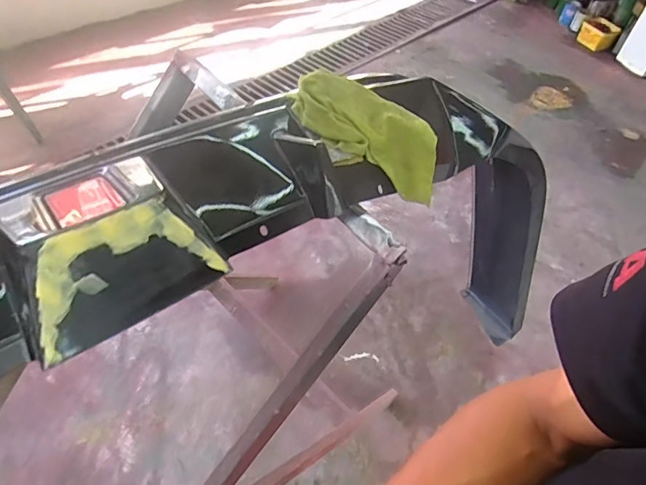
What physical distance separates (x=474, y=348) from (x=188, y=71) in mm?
1243

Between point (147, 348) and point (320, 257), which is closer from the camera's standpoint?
point (147, 348)

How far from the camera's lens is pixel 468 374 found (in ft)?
4.940

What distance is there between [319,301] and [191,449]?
2.138ft

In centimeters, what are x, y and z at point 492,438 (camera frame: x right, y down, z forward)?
(13.4, 15.4, 35.5)

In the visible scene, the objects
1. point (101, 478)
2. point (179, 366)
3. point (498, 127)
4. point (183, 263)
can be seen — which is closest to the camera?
point (183, 263)

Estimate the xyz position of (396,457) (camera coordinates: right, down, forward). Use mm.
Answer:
(219, 630, 1341)

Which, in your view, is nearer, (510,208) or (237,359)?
(510,208)

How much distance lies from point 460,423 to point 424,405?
3.758ft

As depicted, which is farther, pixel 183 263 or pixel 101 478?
pixel 101 478

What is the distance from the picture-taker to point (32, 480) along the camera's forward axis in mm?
1309

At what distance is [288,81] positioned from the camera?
276.1 centimetres

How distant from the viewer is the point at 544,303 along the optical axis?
1671 millimetres

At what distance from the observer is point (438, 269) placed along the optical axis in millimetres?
1793

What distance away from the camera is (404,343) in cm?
157.8

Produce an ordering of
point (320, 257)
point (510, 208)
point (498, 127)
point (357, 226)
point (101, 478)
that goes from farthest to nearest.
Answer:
point (320, 257) > point (101, 478) > point (510, 208) > point (498, 127) > point (357, 226)

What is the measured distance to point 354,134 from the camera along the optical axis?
0.649 metres

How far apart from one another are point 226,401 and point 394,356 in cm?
56.2

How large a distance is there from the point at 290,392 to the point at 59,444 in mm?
1066

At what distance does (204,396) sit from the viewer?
1451 millimetres

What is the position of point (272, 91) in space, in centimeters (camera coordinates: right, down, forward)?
(-29.3, -90.2, 276.6)

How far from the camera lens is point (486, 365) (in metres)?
1.516

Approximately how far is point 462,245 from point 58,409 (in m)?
1.500
